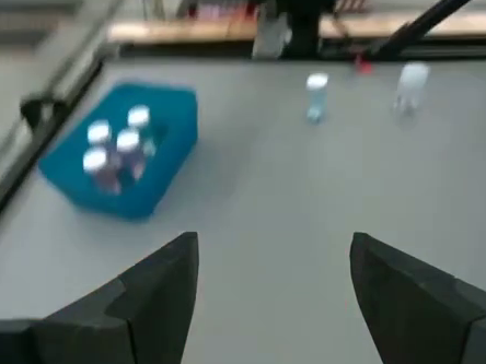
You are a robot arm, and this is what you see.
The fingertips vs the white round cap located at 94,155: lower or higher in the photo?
lower
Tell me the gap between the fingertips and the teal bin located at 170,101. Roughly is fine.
approx. 417 mm
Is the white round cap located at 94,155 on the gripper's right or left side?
left
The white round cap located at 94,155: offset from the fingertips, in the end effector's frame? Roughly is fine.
184 mm to the left; 52 mm down; 301 mm forward
